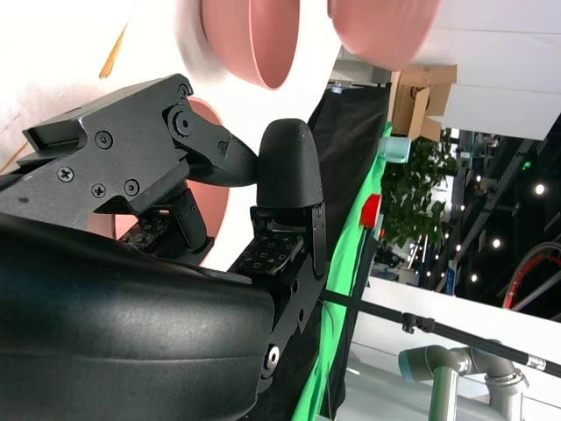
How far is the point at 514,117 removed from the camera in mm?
2129

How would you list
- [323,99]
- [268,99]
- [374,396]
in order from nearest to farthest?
1. [268,99]
2. [323,99]
3. [374,396]

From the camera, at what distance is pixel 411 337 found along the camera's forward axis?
202.3cm

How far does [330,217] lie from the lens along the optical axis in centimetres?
93.5

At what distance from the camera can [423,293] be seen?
209.4 centimetres

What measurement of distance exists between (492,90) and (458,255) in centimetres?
378.5

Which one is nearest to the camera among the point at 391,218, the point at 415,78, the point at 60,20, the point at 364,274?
the point at 60,20

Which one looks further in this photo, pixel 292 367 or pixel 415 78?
pixel 415 78

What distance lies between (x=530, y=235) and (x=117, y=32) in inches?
208.46

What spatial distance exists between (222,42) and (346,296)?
648 mm

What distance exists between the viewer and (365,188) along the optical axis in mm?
983

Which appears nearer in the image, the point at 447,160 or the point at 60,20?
the point at 60,20

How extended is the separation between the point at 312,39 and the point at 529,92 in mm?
1997

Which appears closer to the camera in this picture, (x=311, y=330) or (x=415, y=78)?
(x=311, y=330)

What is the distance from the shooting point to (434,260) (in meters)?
5.334

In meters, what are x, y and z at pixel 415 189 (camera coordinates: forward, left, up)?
(3.909, -1.510, 0.264)

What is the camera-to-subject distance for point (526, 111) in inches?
81.99

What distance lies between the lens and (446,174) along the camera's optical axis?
4.034 metres

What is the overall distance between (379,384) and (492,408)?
1.620ft

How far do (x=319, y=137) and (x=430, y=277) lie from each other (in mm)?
4933

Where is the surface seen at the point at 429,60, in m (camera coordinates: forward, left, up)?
(2.032, -0.868, 0.903)

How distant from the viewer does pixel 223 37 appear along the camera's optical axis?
28.2cm

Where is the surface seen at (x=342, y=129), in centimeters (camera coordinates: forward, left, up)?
(104.1, -18.0, 25.0)
